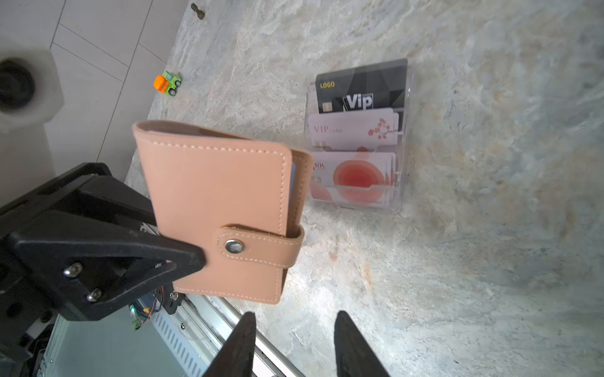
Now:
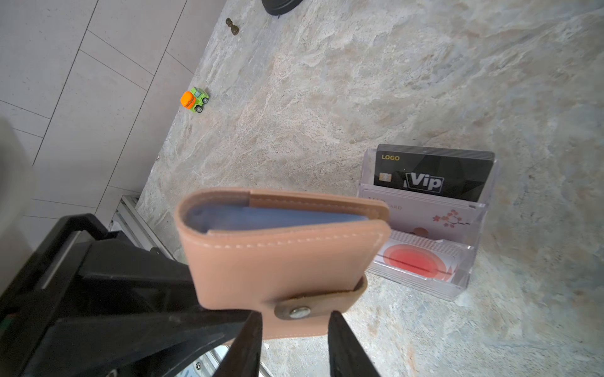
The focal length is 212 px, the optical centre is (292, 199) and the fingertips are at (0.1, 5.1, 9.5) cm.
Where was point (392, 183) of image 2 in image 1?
[333, 112]
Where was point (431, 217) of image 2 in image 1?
[367, 133]
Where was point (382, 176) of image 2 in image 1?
[324, 107]
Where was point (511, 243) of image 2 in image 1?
[443, 152]
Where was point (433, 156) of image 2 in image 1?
[359, 74]
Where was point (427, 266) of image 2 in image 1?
[368, 179]
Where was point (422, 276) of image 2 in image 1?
[366, 188]
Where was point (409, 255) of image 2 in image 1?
[352, 172]
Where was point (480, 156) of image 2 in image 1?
[395, 64]
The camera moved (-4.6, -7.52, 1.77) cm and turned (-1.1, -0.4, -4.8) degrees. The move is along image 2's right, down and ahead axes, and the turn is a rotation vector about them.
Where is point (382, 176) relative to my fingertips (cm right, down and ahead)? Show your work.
Same point in image 1: (324, 107)
Lens distortion: small, but non-square pixels can throw off triangulation
Estimated depth ≈ 21.5 cm
Right of the camera = (x − centre x) × depth ÷ focal length = (382 − 292) × 21.5 ÷ 212 = 9.1 cm
Down from the camera = (y − centre y) × depth ÷ focal length = (176 − 199) × 21.5 ÷ 212 = -2.3 cm
From the fingertips = (right, down, depth) − fingertips = (9.1, -2.3, 21.5) − (0.1, 5.1, 9.5) = (9.0, -7.4, 12.0) cm
Between the fingers? no
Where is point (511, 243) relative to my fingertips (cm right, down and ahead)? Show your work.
Same point in image 1: (443, 152)
Lens distortion: small, but non-square pixels can throw off triangulation
Estimated depth ≈ 20.2 cm
Right of the camera ≈ 21.0 cm
Down from the camera ≈ 3.8 cm
From the fingertips = (right, down, depth) − fingertips = (21.0, 3.8, 20.2) − (0.1, 5.1, 9.5) = (20.9, -1.3, 10.7) cm
Between the fingers? no
